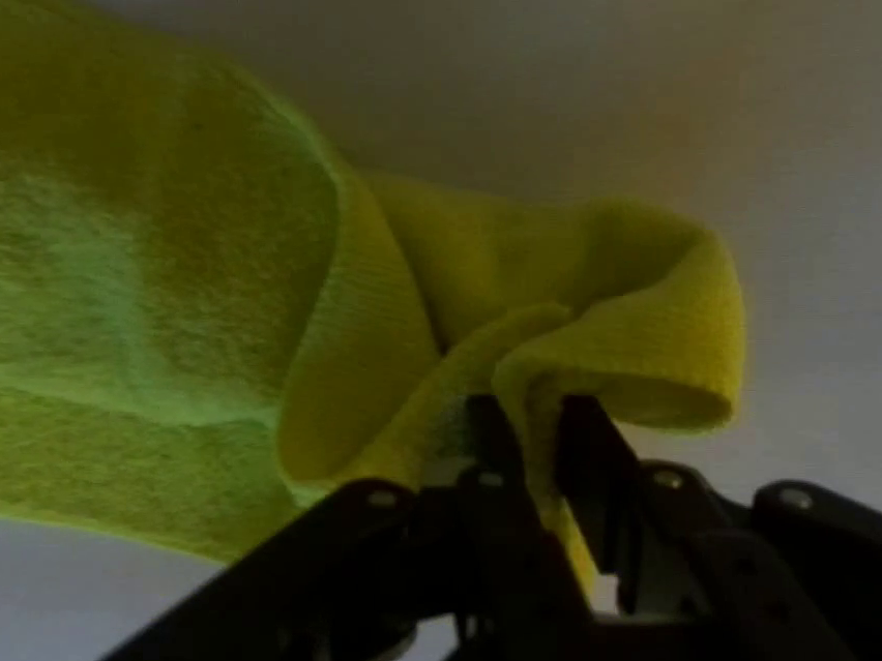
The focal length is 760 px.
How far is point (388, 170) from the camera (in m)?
0.195
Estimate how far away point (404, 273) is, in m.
0.176
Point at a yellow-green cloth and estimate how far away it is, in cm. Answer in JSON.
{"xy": [117, 323], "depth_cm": 19.2}
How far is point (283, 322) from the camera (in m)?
0.184
